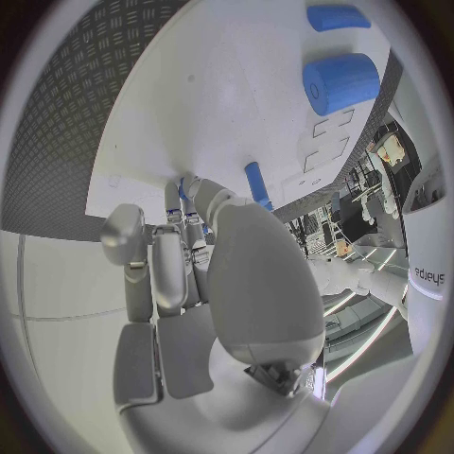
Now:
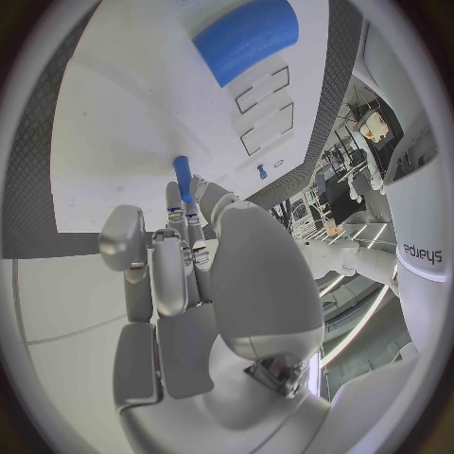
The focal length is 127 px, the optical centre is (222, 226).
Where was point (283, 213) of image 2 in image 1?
[300, 227]
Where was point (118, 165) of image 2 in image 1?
[188, 152]
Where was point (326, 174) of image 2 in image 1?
[341, 192]
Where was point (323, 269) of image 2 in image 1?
[341, 286]
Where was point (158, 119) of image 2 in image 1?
[248, 119]
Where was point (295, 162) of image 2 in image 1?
[327, 181]
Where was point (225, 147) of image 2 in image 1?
[285, 160]
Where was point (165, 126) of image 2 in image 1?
[251, 128]
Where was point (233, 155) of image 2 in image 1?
[287, 169]
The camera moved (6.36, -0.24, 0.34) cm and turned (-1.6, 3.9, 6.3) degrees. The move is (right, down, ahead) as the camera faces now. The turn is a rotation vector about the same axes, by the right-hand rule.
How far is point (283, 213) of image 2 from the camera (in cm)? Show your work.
Match in image 1: (300, 227)
Lens distortion: too large to triangulate
Depth by eye ~ 77.1 cm
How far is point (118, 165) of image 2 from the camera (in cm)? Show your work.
Match in image 1: (188, 152)
Lens distortion: too large to triangulate
Depth by eye ~ 10.0 cm
